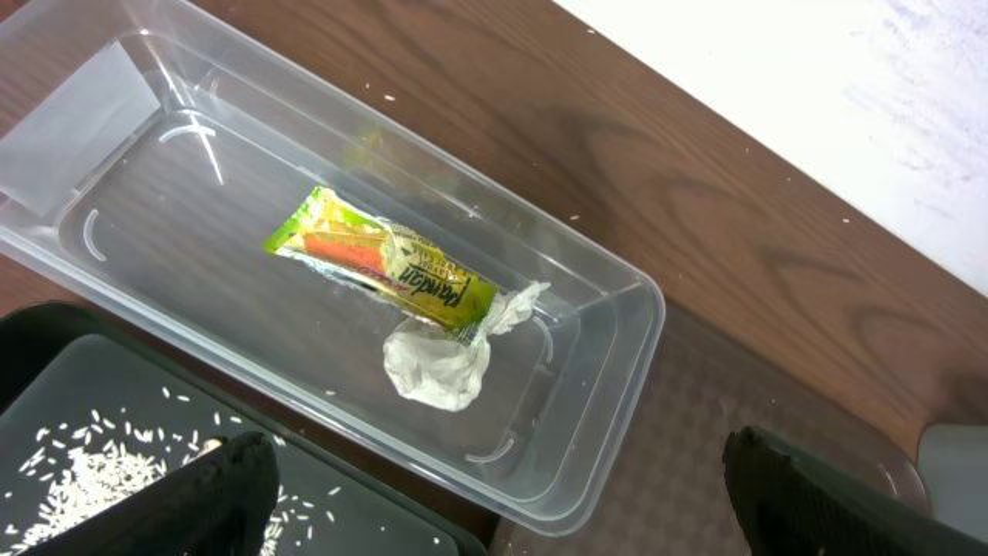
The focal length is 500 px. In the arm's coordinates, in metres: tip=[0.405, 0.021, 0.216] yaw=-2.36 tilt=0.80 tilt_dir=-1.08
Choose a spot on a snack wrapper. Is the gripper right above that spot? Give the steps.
Snack wrapper: at (368, 252)
Spot straight below the gripper: (391, 442)
Gap right in the picture ≈ -0.022 m
Gap up in the picture ≈ 0.107 m
Picture right, in the arm's axes = (cos(yaw), sin(yaw)) = (cos(-2.36), sin(-2.36)) = (-0.710, -0.704)
Picture up, in the arm's axes = (-sin(yaw), cos(yaw)) = (0.704, -0.710)
Move = gap right × picture right + gap up × picture up = -0.022 × (-0.710, -0.704) + 0.107 × (0.704, -0.710) = (0.091, -0.060) m
New position = tip + move = (0.405, 0.021) + (0.091, -0.060) = (0.496, -0.039) m
Length of the move = √(0.091² + (-0.060)²) = 0.109 m
Lined up (within 0.02 m)? 0.109 ≥ 0.02, so no
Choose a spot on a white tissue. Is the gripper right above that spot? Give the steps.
White tissue: at (437, 368)
Spot straight below the gripper: (391, 442)
Gap right in the picture ≈ 0.022 m
Gap up in the picture ≈ 0.040 m
Picture right, in the arm's axes = (cos(yaw), sin(yaw)) = (cos(-2.36), sin(-2.36)) = (-0.710, -0.704)
Picture up, in the arm's axes = (-sin(yaw), cos(yaw)) = (0.704, -0.710)
Move = gap right × picture right + gap up × picture up = 0.022 × (-0.710, -0.704) + 0.040 × (0.704, -0.710) = (0.013, -0.044) m
New position = tip + move = (0.405, 0.021) + (0.013, -0.044) = (0.418, -0.023) m
Length of the move = √(0.013² + (-0.044)²) = 0.046 m
Lined up (within 0.02 m)? 0.046 ≥ 0.02, so no
